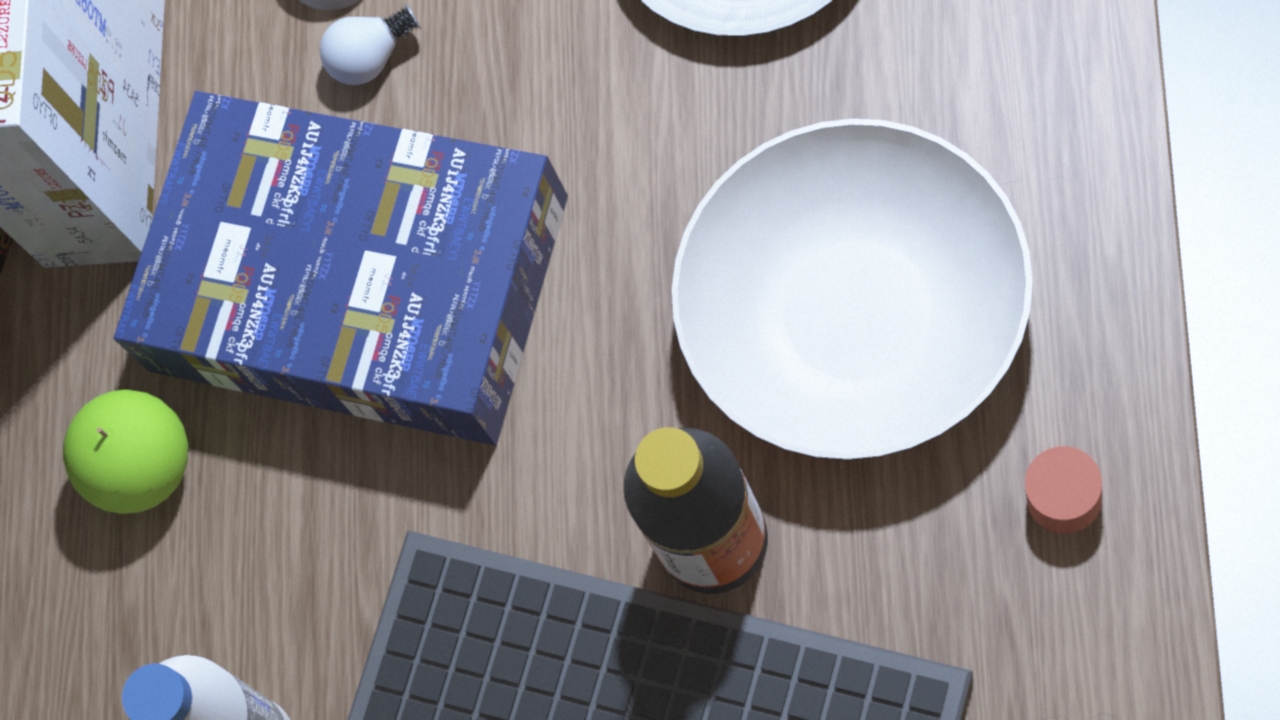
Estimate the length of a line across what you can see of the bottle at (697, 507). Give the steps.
Real size ~ 5.5 cm
Edge pixels: (644, 536), (746, 481)
Apparent size = sqrt((746 - 644)**2 + (536 - 481)**2) = 116 px
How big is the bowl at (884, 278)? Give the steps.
Real size ~ 18.2 cm
Edge pixels: (678, 335), (1025, 241)
Apparent size = sqrt((1025 - 678)**2 + (335 - 241)**2) = 360 px
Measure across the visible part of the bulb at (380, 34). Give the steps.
Real size ~ 5.7 cm
Edge pixels: (324, 67), (413, 16)
Apparent size = sqrt((413 - 324)**2 + (67 - 16)**2) = 103 px
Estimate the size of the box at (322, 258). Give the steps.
Real size ~ 20.9 cm
Edge pixels: (151, 222), (536, 304)
Apparent size = sqrt((536 - 151)**2 + (304 - 222)**2) = 394 px
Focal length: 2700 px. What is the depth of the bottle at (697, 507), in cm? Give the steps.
Depth = focal length * real size / apparent size = 2700 * 5.5 / 116 = 128.0 cm
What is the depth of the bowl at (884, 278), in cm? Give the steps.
Depth = focal length * real size / apparent size = 2700 * 18.2 / 360 = 136.5 cm
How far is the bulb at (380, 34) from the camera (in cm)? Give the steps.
Depth = focal length * real size / apparent size = 2700 * 5.7 / 103 = 149.4 cm
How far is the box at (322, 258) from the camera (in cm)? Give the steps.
Depth = focal length * real size / apparent size = 2700 * 20.9 / 394 = 143.2 cm
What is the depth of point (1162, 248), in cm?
139.8
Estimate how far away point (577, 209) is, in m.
1.460
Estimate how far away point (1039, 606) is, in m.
1.350
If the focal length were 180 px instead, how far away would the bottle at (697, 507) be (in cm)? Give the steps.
Depth = focal length * real size / apparent size = 180 * 5.5 / 116 = 8.5 cm
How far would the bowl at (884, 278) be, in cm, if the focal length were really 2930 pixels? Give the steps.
Depth = focal length * real size / apparent size = 2930 * 18.2 / 360 = 148.1 cm
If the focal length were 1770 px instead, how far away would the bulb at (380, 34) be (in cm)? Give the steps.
Depth = focal length * real size / apparent size = 1770 * 5.7 / 103 = 98.0 cm
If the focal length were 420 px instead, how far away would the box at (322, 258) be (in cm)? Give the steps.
Depth = focal length * real size / apparent size = 420 * 20.9 / 394 = 22.3 cm
